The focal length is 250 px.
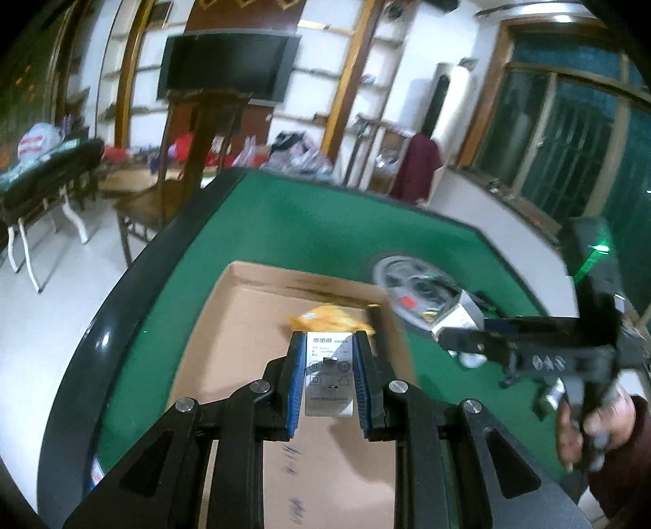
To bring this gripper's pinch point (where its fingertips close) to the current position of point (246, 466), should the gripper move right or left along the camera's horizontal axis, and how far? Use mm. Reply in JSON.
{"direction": "left", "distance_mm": 18}

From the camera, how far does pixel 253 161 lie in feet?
5.625

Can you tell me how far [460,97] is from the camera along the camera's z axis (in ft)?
4.484

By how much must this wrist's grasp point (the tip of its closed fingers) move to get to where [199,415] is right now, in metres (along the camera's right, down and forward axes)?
(-0.039, 0.008, -0.070)

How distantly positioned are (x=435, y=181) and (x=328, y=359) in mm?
2192

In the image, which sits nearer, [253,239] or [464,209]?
[253,239]

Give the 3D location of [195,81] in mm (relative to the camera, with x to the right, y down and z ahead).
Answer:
(-1122, -1665, 1425)

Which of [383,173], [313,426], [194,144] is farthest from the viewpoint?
[383,173]

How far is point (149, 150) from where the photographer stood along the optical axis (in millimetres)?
1763

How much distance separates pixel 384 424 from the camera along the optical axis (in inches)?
2.44

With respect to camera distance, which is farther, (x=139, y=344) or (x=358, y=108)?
(x=358, y=108)

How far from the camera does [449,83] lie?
1.304 meters

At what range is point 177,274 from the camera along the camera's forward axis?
0.291 meters

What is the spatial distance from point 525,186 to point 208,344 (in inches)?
75.87

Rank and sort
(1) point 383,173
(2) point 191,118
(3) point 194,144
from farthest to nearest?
(2) point 191,118 > (1) point 383,173 > (3) point 194,144

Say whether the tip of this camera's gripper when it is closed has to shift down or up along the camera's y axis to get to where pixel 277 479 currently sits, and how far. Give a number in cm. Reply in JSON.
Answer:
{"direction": "down", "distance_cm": 12.2}

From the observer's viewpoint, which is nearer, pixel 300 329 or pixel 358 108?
pixel 300 329

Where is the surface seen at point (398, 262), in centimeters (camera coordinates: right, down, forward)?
(13.3, -2.6, 45.4)

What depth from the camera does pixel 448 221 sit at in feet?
2.520

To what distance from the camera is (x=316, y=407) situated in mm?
106

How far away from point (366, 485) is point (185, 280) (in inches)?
12.05

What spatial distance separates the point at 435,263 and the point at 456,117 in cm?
177.9

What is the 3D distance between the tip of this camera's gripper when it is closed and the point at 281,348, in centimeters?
13.0

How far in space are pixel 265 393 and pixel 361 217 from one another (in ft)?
1.773

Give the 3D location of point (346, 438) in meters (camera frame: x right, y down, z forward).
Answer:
(0.017, 0.141, 0.186)

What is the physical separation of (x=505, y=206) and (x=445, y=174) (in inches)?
31.23

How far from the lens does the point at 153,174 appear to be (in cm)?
157.2
